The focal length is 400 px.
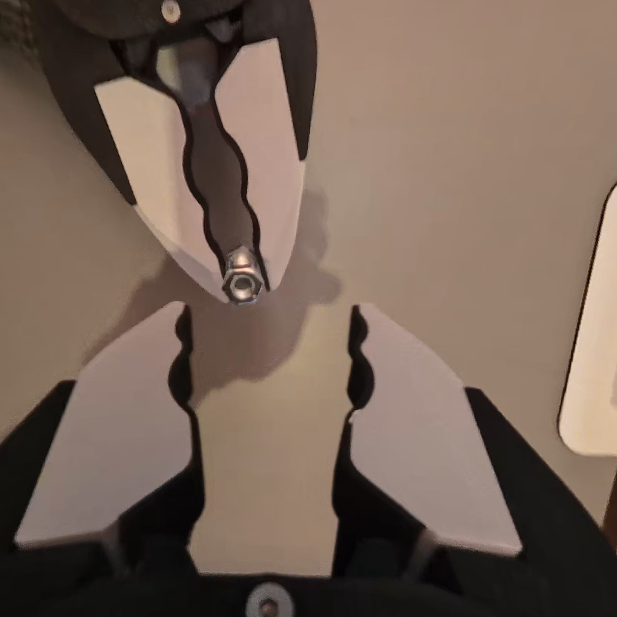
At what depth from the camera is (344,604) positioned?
4.8 cm

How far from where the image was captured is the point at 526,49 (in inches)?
11.62

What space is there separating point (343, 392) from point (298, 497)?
0.10m

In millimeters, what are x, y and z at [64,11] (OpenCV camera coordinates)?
(-79, -94, 127)

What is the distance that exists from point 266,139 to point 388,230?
168 mm

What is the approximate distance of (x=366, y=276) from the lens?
0.31 metres

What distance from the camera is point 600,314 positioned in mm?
331

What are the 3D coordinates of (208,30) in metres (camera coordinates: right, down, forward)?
(-0.036, -0.095, 0.143)

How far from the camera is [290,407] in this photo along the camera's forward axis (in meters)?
0.32

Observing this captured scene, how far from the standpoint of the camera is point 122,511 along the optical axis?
0.06 metres

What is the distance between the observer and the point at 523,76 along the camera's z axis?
0.978 ft

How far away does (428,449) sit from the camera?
76mm

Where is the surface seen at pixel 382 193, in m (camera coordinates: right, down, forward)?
(0.051, -0.081, 0.301)

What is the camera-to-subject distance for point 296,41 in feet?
0.48
